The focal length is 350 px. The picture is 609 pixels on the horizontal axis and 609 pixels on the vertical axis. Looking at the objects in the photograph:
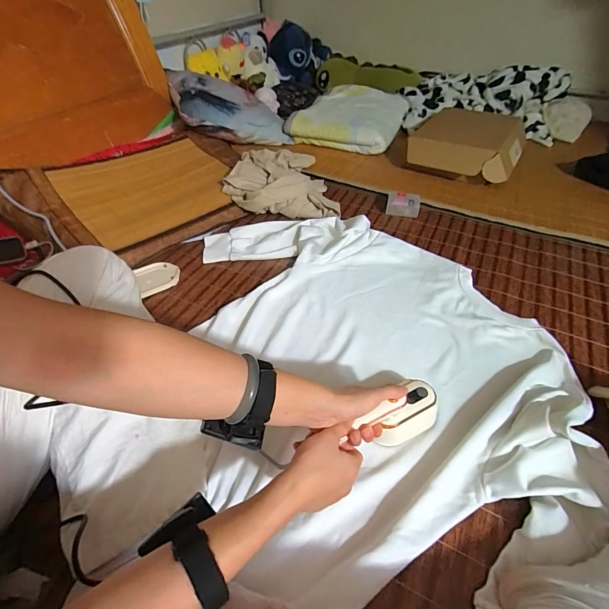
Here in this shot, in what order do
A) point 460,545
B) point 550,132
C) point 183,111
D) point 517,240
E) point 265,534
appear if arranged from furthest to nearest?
point 550,132 → point 183,111 → point 517,240 → point 460,545 → point 265,534

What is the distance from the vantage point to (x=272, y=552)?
1.343 ft

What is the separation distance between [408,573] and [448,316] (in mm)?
420

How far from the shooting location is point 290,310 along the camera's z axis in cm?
68.1

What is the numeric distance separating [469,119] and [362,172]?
39.0 cm

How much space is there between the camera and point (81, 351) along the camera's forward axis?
25.5 centimetres

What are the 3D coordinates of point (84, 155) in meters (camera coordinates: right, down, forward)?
(-0.594, -0.401, 0.934)

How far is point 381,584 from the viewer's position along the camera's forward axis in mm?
390

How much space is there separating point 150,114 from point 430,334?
1.05 m

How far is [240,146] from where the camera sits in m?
1.14

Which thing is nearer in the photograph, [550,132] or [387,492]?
[387,492]

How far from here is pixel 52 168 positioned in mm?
866

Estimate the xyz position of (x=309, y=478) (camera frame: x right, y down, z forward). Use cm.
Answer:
(0.5, 17.3, 34.6)

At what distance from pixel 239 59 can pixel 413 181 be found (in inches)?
36.72

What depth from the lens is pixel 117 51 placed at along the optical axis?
1.01 m

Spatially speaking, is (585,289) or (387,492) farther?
(585,289)

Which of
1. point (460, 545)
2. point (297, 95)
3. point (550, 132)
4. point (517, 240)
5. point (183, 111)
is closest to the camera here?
point (460, 545)

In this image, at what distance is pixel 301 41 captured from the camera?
1.42 meters

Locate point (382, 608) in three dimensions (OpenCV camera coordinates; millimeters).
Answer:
(85, 332, 379)

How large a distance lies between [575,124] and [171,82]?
51.93 inches

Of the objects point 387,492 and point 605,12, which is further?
point 605,12

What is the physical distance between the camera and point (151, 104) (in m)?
1.07

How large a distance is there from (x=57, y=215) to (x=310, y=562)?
2.792 feet
